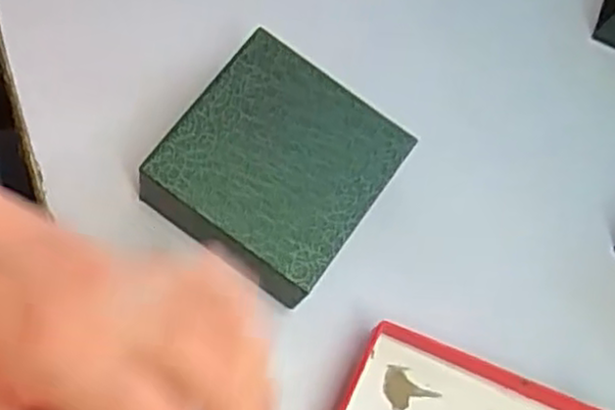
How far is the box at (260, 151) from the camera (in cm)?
33.4
